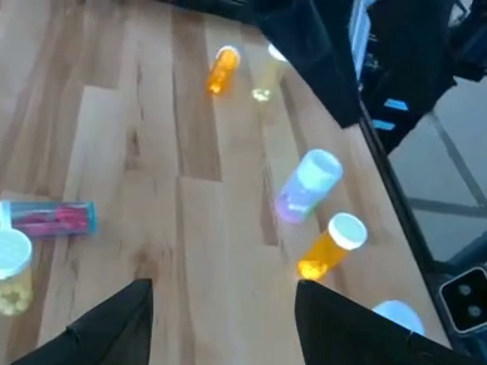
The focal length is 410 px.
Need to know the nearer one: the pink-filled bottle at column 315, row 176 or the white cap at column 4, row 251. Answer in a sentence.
Of the pink-filled bottle at column 315, row 176 and the white cap at column 4, row 251, the camera is closer to the white cap.
